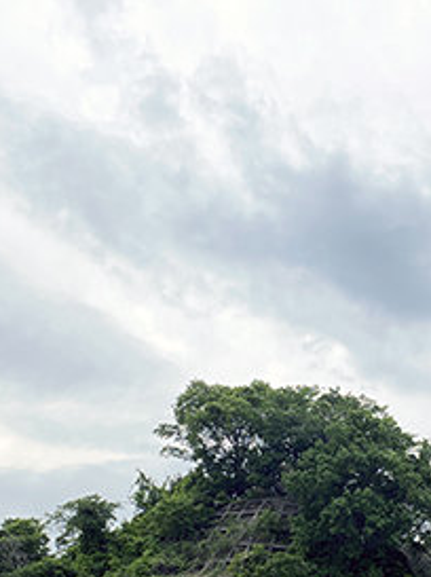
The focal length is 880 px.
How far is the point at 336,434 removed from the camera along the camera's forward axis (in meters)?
51.6

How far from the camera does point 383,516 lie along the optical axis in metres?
47.3

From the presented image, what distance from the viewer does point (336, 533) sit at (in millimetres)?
47571

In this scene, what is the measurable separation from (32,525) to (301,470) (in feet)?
69.0

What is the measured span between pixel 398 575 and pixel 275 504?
34.0 feet

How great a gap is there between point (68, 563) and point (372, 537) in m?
20.0

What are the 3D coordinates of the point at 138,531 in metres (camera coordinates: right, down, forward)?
(-5.17, 16.30, 58.15)

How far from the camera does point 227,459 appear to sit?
2376 inches

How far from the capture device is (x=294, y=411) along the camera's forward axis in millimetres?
59430

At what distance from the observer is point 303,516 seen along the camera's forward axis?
164ft

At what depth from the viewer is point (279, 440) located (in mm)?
58803

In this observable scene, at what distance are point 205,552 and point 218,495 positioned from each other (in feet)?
22.7

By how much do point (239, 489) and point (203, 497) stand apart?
9.75 feet

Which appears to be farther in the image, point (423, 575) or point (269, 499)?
point (269, 499)

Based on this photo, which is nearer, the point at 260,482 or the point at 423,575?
the point at 423,575

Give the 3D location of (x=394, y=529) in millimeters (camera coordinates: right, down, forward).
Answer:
(9993, 13619, 47777)

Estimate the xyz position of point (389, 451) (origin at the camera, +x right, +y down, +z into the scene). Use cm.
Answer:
(1015, 958, 5020)

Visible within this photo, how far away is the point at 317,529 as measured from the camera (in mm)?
47997

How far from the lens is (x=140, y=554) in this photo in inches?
2143

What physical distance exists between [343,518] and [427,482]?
23.3ft
